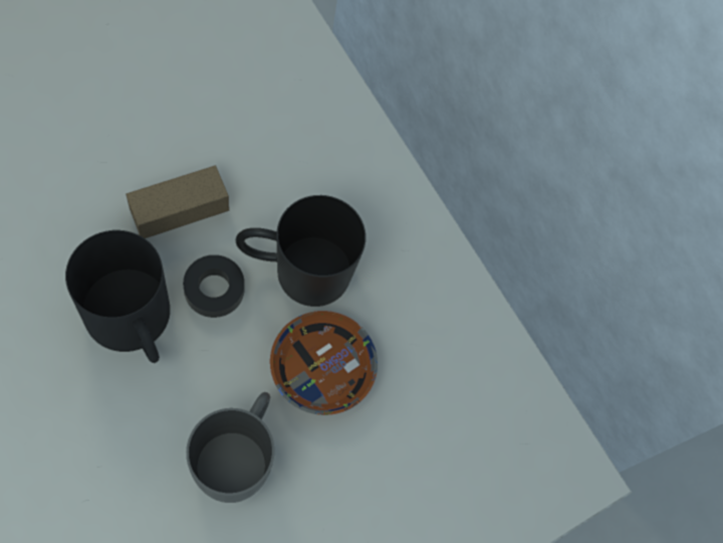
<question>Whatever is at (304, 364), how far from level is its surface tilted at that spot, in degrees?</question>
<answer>0</answer>
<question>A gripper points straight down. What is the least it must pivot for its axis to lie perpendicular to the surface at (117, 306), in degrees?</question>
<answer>0</answer>
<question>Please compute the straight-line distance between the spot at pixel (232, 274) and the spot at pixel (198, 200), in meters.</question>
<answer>0.086</answer>
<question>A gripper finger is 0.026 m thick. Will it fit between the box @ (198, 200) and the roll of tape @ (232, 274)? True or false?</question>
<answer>true</answer>
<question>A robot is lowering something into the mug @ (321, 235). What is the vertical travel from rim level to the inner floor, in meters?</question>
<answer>0.093</answer>
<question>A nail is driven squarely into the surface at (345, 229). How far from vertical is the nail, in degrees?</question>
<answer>87</answer>
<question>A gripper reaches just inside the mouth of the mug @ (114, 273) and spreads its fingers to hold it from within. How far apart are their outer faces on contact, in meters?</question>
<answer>0.087</answer>
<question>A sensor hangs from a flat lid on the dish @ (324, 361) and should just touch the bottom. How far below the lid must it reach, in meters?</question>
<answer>0.019</answer>
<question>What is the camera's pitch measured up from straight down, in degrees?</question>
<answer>23</answer>
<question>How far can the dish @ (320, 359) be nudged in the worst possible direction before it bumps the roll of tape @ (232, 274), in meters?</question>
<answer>0.056</answer>
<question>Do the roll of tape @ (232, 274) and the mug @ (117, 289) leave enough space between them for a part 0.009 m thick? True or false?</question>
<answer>true</answer>
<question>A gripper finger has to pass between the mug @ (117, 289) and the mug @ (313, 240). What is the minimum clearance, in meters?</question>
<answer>0.080</answer>
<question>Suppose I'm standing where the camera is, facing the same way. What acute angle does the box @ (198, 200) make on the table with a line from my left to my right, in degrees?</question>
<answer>24</answer>
